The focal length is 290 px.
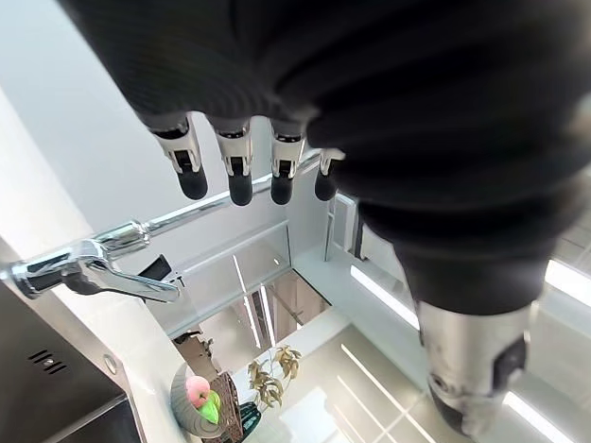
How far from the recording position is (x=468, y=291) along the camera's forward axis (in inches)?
2.56

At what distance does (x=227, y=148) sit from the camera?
0.447ft

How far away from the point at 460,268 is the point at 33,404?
0.483 metres

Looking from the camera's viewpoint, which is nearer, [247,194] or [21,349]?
[247,194]

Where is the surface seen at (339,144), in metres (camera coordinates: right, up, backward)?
(0.009, 0.016, -0.060)

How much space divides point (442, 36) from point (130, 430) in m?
0.546

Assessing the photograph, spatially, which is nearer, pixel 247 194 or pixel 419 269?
pixel 419 269

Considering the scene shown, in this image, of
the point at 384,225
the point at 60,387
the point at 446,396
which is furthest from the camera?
the point at 60,387

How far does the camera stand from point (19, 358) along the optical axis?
0.300 meters

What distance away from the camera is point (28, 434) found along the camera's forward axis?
0.343 m

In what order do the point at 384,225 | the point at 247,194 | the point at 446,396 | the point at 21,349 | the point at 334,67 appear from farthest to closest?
the point at 21,349 > the point at 247,194 > the point at 446,396 > the point at 384,225 > the point at 334,67

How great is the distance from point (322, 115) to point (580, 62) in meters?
0.041

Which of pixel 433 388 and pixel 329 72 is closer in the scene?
pixel 329 72

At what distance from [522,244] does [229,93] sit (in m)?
0.069

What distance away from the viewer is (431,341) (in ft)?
0.335

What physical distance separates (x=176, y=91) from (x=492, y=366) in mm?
126

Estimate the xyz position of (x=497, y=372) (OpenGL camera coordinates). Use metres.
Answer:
(0.070, -0.052, -0.095)

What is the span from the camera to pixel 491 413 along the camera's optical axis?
11.0cm

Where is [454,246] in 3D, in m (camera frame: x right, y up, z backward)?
(0.034, -0.005, -0.060)

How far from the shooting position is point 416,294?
0.285 feet

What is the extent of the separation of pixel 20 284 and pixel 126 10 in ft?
1.130

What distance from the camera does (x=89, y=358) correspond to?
0.358 meters

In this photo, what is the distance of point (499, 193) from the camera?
5.1 centimetres
